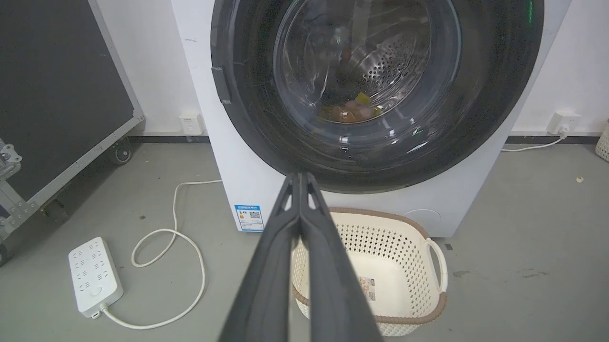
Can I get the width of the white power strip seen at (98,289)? It measures about 4.3 in.
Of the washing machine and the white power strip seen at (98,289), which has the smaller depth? The washing machine is closer to the camera.
